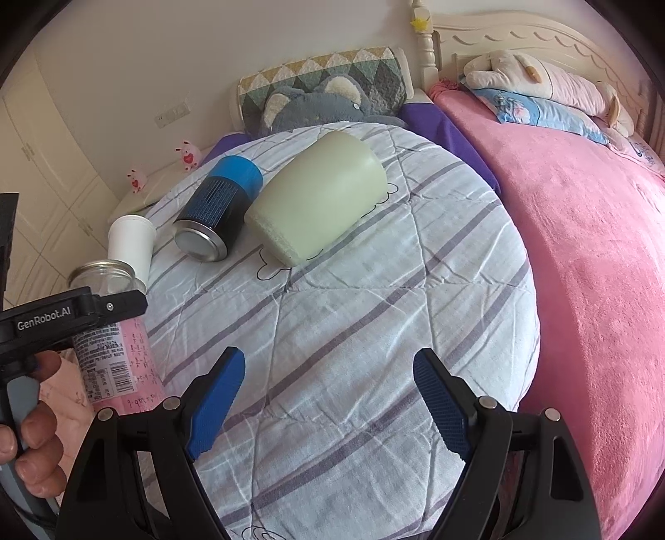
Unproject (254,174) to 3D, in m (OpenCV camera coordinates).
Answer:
(-0.083, -0.125, 0.265)

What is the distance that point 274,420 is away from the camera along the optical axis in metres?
0.14

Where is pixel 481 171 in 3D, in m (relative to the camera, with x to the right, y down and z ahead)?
(0.340, -0.251, 0.455)

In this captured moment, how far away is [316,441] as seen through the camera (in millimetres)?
132

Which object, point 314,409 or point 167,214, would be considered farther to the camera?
point 167,214

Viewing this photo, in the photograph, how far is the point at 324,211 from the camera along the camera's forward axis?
182 millimetres

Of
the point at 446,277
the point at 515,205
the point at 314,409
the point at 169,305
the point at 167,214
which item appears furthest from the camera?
the point at 515,205

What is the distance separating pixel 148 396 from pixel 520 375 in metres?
0.25

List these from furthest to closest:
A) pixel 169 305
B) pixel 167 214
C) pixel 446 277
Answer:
1. pixel 167 214
2. pixel 169 305
3. pixel 446 277

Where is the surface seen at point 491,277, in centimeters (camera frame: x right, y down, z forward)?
(12.2, -0.5, 16.4)

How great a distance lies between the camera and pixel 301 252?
0.616ft

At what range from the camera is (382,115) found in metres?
0.75

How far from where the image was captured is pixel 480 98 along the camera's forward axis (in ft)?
2.10

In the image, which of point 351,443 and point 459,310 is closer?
point 351,443

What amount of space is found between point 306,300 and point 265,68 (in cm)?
120.4

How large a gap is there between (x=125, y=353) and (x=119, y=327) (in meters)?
0.02

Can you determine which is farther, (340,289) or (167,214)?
(167,214)

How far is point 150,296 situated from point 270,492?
23.7cm

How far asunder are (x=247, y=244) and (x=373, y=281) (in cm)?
13.5

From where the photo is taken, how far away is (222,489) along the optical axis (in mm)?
121

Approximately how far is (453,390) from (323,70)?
1.08 meters

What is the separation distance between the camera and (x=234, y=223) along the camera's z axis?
23.8 cm

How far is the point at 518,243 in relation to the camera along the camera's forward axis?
0.18m
